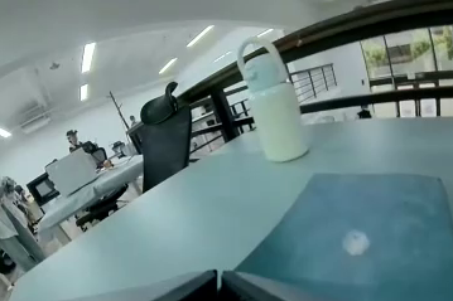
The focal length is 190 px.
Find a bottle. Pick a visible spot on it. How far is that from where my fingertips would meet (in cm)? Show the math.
Where the fingertips would meet: pixel (210, 268), depth ~ 10.7 cm
Bottle: pixel (274, 101), depth ~ 28.7 cm
Forward = object depth - fingertip depth = 28.7 - 10.7 = 18.0 cm
Right of the fingertips ~ 9.1 cm
Down from the fingertips ~ -17.9 cm
Total distance = sqrt(forward**2 + right**2 + down**2) = sqrt(18.0**2 + 9.1**2 + (-17.9)**2) = 27.0 cm
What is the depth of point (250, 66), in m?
0.28
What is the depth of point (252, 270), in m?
0.15
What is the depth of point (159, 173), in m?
0.93
